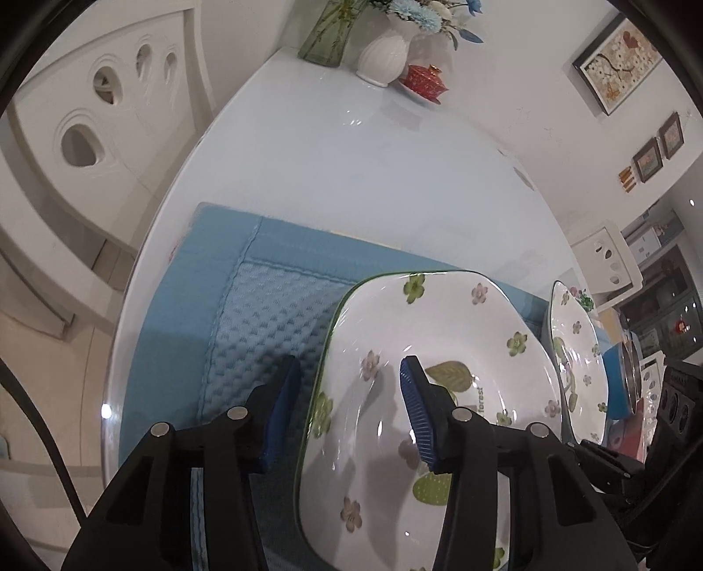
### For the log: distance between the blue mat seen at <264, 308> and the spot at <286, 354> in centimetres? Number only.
2.5

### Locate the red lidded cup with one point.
<425, 78>

